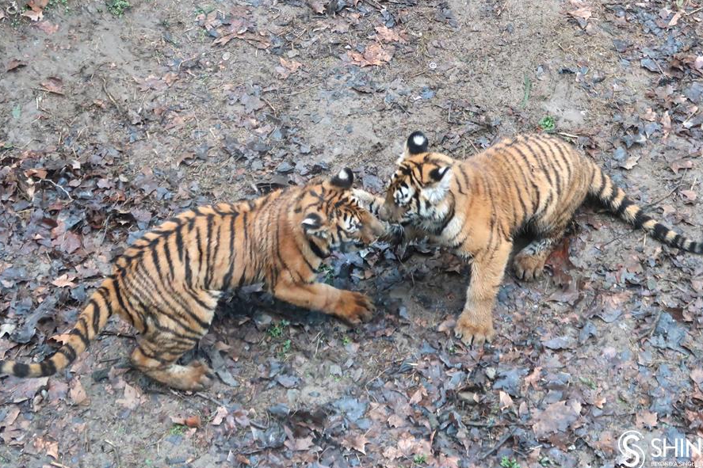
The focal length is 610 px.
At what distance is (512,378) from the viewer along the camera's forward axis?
202 inches

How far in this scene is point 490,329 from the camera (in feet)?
17.8

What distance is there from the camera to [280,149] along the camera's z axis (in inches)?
274

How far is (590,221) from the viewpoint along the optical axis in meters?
6.24

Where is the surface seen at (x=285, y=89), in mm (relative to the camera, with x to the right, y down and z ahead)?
(-808, -1771, 7505)

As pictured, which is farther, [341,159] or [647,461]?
[341,159]

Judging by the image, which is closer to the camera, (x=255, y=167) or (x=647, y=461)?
(x=647, y=461)

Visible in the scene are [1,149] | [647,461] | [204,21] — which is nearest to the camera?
[647,461]

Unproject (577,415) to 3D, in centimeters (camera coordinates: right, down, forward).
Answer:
(180, 145, 488)

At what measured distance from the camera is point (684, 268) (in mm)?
5807

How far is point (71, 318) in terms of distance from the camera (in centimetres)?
559

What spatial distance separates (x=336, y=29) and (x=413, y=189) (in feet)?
12.6

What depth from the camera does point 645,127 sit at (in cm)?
704

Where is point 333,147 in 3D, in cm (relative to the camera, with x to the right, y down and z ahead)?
(-21, -98, 695)

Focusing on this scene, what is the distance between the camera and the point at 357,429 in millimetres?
4925

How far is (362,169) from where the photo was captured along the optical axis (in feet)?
22.2

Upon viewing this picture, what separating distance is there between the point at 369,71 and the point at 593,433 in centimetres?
491

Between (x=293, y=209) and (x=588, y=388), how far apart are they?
2.88 metres

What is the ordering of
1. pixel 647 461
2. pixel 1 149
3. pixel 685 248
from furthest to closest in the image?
pixel 1 149 > pixel 685 248 > pixel 647 461

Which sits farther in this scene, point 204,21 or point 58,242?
point 204,21

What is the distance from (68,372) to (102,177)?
232 cm

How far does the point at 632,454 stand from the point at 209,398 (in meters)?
3.39

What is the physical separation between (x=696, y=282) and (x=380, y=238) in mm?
2980
